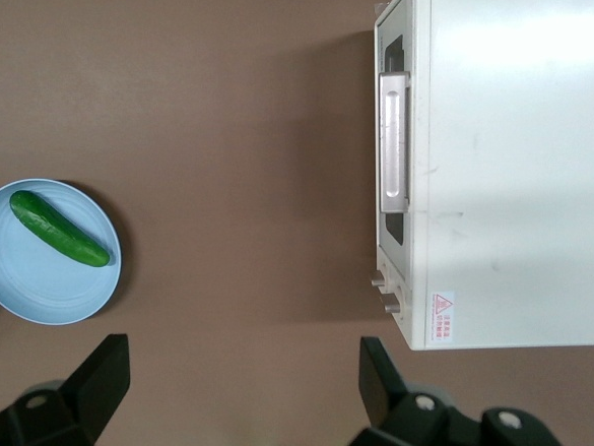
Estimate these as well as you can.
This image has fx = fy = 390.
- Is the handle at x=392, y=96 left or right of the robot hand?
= right
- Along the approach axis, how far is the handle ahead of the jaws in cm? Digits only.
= 23.3
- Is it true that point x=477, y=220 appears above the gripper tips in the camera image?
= yes
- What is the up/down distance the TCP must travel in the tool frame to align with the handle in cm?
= 12.6 up
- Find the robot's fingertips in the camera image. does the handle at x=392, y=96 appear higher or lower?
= higher
